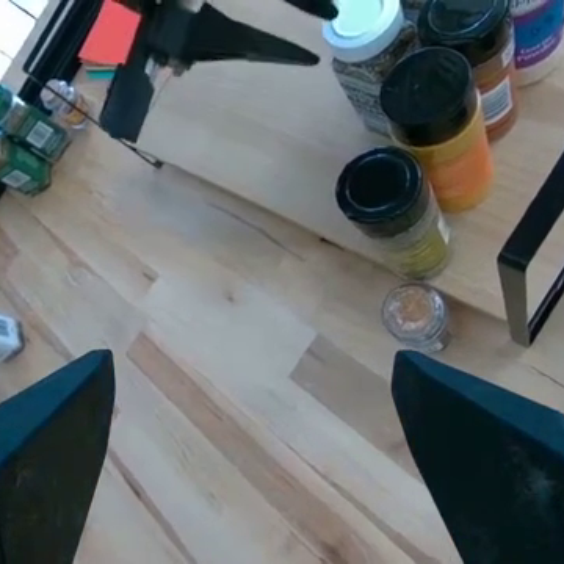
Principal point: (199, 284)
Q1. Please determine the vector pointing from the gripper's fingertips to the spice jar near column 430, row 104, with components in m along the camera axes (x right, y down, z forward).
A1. (0.100, -0.108, 0.142)

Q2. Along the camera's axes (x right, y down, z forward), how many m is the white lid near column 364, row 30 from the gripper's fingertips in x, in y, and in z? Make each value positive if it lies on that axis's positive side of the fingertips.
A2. (0.079, -0.164, 0.180)

